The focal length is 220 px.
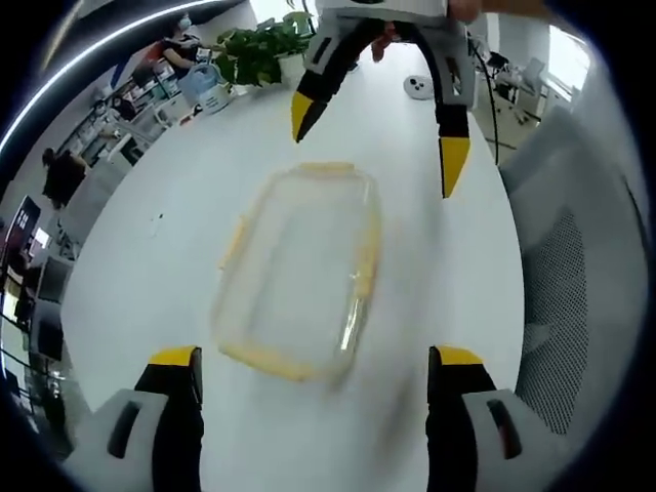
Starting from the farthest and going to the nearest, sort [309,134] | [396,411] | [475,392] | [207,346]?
[309,134] > [207,346] > [396,411] > [475,392]

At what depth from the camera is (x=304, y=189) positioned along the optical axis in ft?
0.956

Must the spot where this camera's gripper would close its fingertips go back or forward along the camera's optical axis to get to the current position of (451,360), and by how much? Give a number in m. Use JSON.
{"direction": "back", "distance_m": 0.044}

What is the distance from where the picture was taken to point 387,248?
0.225 m

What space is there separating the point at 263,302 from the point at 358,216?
14.4 cm

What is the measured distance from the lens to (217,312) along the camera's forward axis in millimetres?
223

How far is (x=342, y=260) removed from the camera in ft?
0.745

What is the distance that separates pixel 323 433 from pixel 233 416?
95mm

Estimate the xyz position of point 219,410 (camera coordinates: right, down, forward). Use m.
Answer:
(-0.112, 0.173, 0.164)

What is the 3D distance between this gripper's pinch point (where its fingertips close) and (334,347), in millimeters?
73

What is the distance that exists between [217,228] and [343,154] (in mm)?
221

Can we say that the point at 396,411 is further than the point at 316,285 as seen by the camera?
No

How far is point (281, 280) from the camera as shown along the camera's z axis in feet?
0.753

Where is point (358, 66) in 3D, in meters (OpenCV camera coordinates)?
(0.129, -0.695, 0.604)

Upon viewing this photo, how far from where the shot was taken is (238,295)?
9.03 inches

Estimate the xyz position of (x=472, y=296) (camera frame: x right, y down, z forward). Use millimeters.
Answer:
(149, 49, 180)

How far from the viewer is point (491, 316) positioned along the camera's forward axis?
0.539 ft

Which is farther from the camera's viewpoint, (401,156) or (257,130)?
(257,130)

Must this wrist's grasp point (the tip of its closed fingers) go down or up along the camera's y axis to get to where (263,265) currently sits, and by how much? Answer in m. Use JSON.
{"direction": "up", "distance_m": 0.031}

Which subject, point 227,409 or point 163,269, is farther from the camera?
point 163,269

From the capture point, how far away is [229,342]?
0.203m

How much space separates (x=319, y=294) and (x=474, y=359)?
158 millimetres

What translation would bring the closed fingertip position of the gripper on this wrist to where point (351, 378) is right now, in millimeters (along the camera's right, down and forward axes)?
(26, 65, 43)

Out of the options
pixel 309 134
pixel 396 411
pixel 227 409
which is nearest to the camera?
pixel 396 411

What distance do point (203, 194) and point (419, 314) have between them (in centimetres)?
38.1

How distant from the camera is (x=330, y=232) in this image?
248 mm

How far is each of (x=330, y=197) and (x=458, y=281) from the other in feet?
0.603
